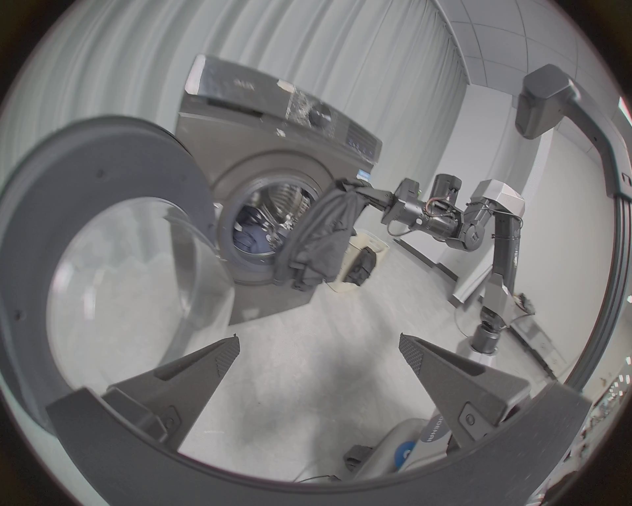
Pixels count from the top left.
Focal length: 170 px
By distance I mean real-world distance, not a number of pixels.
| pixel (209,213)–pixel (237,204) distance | 96mm |
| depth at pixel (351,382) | 605mm |
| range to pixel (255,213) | 747mm |
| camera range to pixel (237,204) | 386mm |
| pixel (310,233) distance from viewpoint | 323mm |
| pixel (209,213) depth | 300mm |
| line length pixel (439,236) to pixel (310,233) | 265mm |
